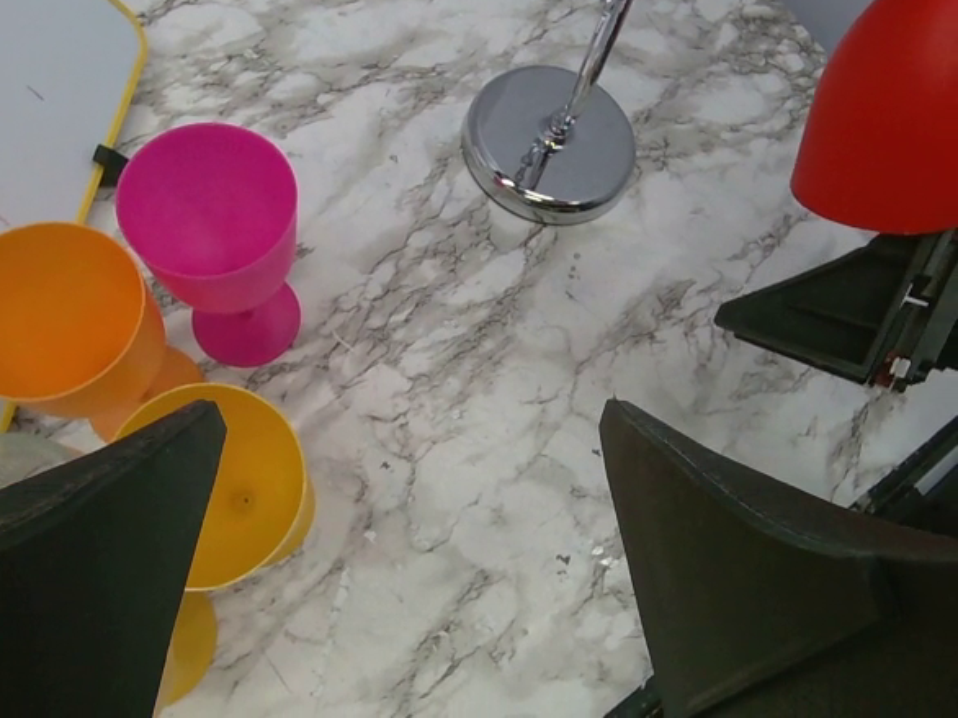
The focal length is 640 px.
the pink goblet at 208,193 side-to-side offset (centimetres) ... left: 11.8
tool tip to the yellow cup at 259,512 (centimetres) ... 26.5
the pink goblet at 208,193 distance along gripper axis (centimetres) ... 19.8
